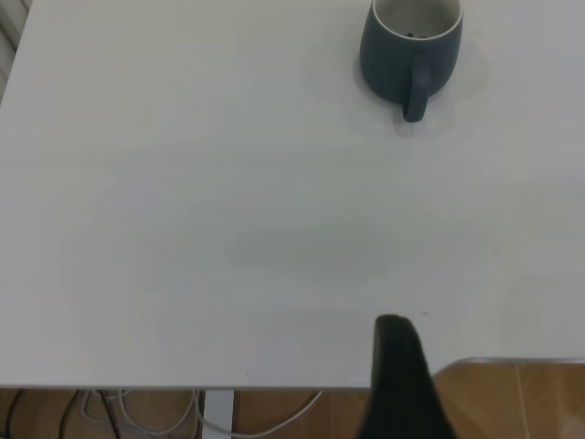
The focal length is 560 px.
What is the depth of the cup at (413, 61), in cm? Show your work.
True size ≈ 9.0 cm
Edge pixels: (360, 61), (455, 61)
Size in pixels = 455 - 360 = 95 px
Distance from the camera = focal length * true size / size in pixels = 560 * 9.0 / 95 = 53.1 cm
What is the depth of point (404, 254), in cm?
49.7
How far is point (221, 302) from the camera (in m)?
0.484
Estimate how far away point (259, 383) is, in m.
0.455
